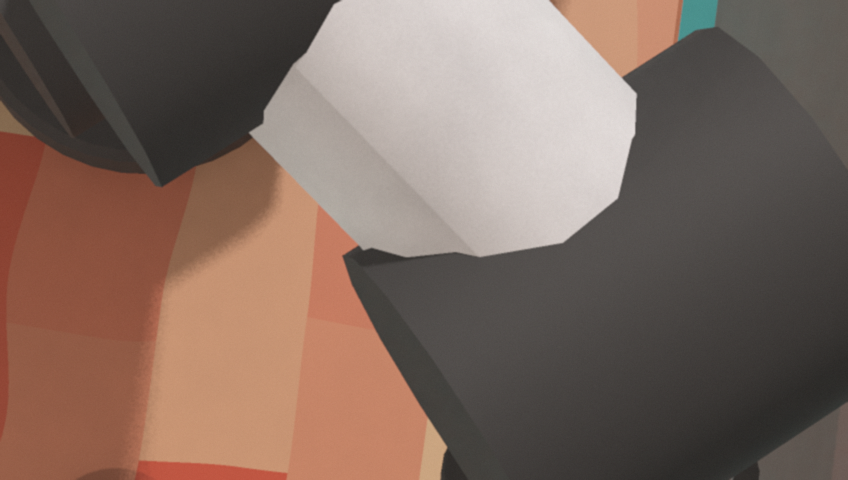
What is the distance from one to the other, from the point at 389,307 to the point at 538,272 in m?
0.043

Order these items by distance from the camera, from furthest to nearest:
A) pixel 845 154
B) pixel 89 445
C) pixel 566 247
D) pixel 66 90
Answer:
pixel 845 154 → pixel 89 445 → pixel 66 90 → pixel 566 247

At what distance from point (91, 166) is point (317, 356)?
0.391 feet

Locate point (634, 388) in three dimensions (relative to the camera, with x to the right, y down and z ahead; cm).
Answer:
(5.4, 3.8, 78.6)

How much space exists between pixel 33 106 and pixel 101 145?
1.22 inches

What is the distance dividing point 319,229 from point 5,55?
0.472 ft

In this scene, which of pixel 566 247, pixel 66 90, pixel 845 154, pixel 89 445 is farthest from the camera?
pixel 845 154

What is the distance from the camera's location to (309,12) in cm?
77.2

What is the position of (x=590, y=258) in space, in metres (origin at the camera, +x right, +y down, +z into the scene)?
(0.043, 0.005, 0.786)

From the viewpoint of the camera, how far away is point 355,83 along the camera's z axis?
780mm

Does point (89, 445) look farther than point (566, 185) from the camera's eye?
Yes

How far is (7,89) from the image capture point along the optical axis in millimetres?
1199

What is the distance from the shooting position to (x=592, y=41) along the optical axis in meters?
1.247

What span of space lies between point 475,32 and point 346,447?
0.457 meters

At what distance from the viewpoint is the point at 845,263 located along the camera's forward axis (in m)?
0.794

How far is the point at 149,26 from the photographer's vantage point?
2.478ft

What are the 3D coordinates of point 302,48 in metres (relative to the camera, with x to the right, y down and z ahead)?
(-0.031, -0.049, 0.777)

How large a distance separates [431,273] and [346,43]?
65mm

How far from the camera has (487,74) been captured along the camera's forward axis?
2.573 ft

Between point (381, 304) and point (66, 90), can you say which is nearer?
point (381, 304)

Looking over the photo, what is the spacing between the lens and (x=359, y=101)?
0.782m

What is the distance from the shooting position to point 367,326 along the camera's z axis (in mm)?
1226

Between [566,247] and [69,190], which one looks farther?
[69,190]
